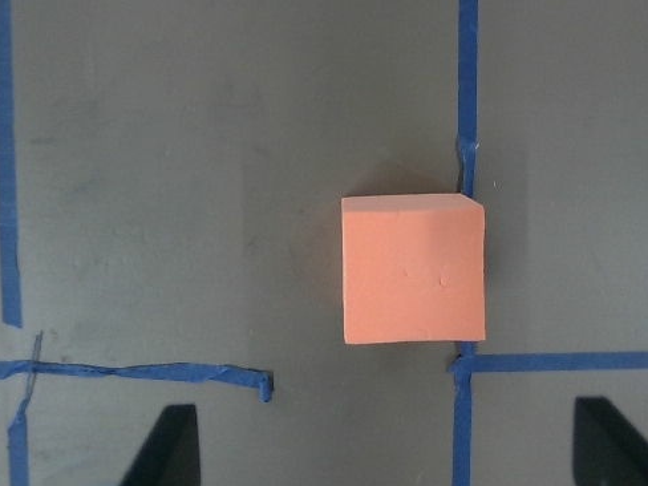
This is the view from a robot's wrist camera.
> side-to-side offset of the orange block from fingertips
right by 19 mm
> What is the distance between the camera and the orange block?
Options: 264 mm | 571 mm
264 mm
